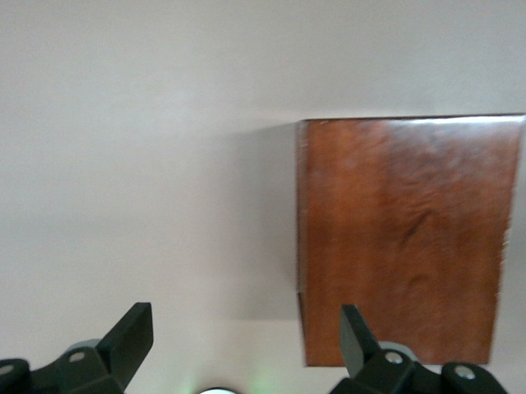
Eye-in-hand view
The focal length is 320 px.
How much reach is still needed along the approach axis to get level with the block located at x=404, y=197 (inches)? 9.3
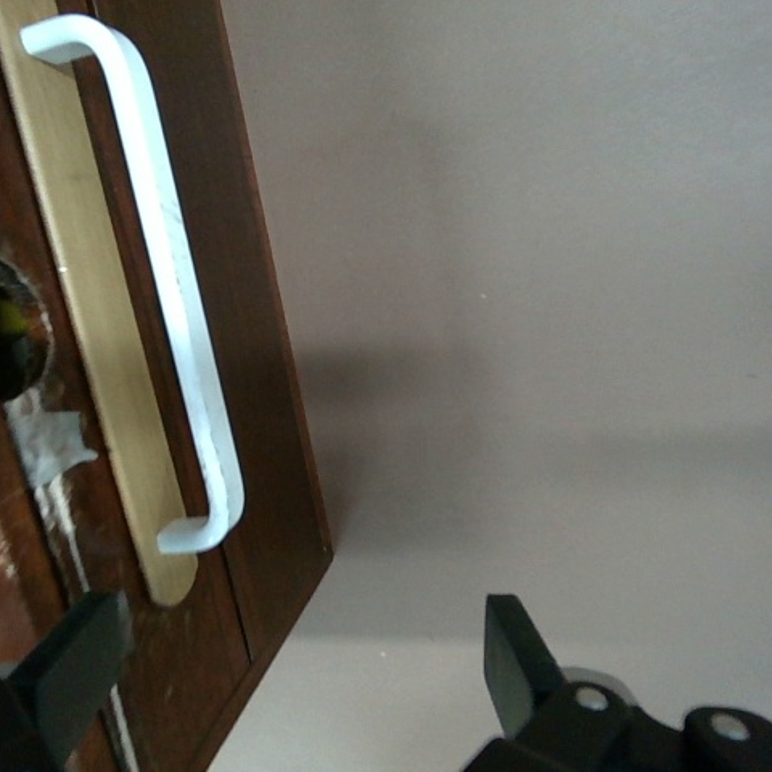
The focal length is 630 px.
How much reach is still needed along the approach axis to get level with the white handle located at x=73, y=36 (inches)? 0.8
